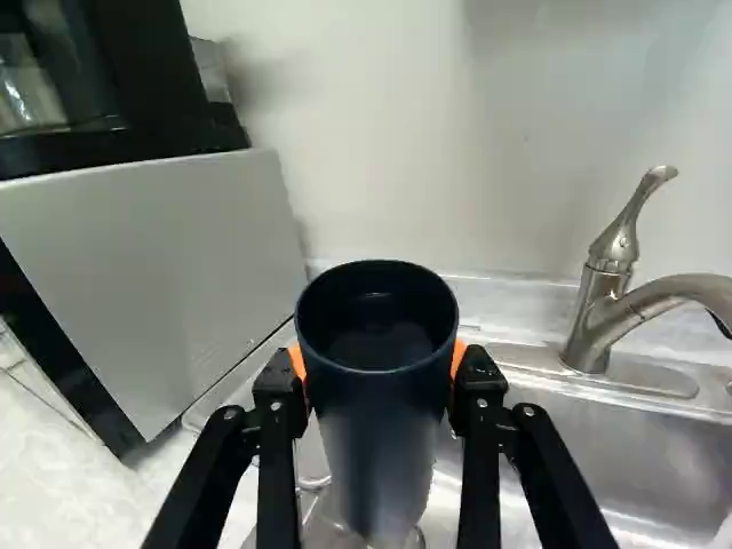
### How much depth separates point <451, 392> from point <232, 323>? Use a full sentence.
In this image, point <232, 323> is behind point <451, 392> by roughly 0.274 m.

### Is point <490, 430> further away from the camera than point <641, 428>? (Y/N)
N.

### In this image, which is closer: point <659, 256> or point <84, 518>? Use a full sentence.
Between point <659, 256> and point <84, 518>, the lens is nearest to point <84, 518>.

